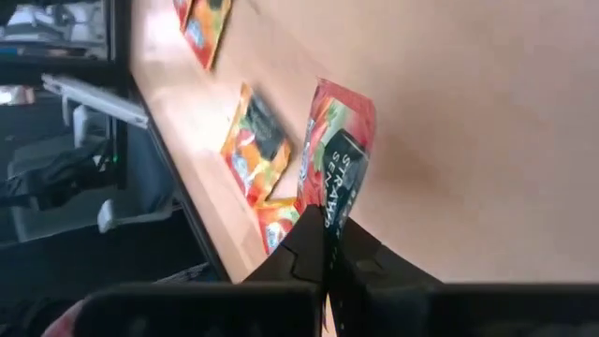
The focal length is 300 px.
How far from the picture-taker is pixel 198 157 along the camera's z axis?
1.030 feet

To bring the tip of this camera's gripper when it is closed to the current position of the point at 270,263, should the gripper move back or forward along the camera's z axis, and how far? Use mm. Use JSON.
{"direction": "back", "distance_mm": 45}

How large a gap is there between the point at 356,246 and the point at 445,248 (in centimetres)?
6.8

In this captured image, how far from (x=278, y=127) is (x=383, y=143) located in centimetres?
7.7

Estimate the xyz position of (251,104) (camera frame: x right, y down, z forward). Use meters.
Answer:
(-0.034, -0.043, 0.213)

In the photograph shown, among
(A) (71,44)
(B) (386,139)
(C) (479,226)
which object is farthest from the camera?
(A) (71,44)

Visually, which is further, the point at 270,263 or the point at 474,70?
the point at 474,70

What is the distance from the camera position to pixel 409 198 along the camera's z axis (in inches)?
5.20

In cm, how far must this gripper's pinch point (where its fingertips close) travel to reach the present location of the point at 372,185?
4.5

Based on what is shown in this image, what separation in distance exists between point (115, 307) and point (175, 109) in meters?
0.342

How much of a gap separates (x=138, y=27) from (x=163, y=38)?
0.102m

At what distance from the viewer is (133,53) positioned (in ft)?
1.479

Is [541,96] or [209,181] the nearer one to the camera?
[541,96]

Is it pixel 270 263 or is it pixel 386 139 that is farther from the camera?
pixel 386 139

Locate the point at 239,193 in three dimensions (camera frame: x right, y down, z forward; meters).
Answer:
(-0.051, 0.023, 0.257)

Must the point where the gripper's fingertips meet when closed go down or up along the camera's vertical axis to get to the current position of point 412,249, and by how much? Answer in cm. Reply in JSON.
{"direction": "down", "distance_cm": 1.8}

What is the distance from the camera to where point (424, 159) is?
0.124 meters

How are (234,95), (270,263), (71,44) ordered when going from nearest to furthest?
1. (270,263)
2. (234,95)
3. (71,44)

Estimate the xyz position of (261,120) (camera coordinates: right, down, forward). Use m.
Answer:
(-0.026, -0.031, 0.206)

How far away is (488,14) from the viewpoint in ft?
0.322

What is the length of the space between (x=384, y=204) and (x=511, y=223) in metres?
0.052

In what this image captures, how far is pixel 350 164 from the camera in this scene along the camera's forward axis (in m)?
0.088

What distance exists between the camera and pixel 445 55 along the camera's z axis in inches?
4.36

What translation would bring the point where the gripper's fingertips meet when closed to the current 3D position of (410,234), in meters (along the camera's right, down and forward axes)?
(0.039, 0.012, 0.025)

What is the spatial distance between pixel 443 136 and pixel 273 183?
0.119m

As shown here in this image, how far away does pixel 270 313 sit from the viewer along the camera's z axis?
0.117ft

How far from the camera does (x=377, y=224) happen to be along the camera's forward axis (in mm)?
148
